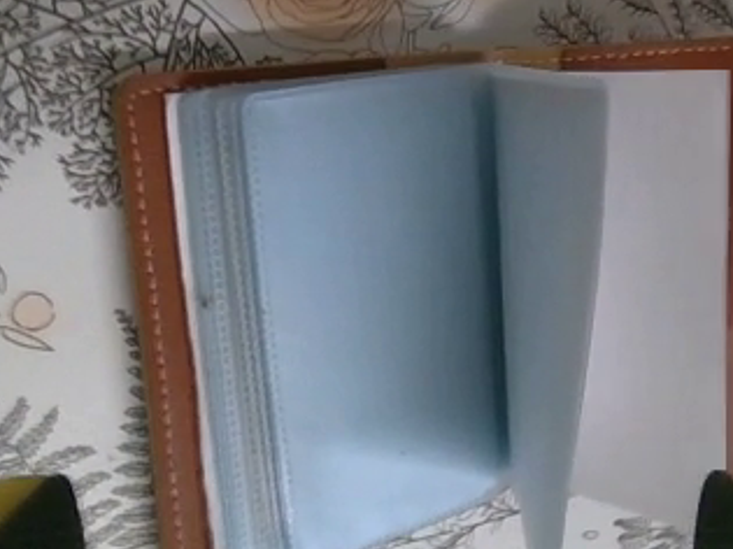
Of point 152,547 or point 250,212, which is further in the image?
point 152,547

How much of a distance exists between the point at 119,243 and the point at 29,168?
22 millimetres

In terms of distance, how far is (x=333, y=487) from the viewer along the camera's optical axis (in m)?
0.183

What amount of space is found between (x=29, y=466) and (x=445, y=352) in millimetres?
84

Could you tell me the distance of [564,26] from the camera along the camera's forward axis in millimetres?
214

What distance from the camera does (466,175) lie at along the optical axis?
18.7cm

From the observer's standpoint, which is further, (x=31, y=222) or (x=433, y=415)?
(x=433, y=415)

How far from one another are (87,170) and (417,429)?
3.31 inches

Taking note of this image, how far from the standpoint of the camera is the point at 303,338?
0.175 m

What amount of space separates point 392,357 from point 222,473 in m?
0.040

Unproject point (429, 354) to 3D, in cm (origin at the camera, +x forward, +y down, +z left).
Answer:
(19.0, 1.6, -1.3)

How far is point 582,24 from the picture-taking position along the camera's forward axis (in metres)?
0.217

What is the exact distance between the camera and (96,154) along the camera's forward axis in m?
0.167

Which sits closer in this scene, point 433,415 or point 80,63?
point 80,63

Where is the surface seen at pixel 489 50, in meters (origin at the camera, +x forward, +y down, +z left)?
(0.203, -0.051, -0.028)

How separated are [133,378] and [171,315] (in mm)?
16

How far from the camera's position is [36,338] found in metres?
0.168

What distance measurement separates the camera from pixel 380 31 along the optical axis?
19.0cm

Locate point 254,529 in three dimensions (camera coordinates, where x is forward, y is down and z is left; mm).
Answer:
(181, 49, 22)

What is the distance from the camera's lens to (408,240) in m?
0.183

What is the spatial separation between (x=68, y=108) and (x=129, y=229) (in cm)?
2.5
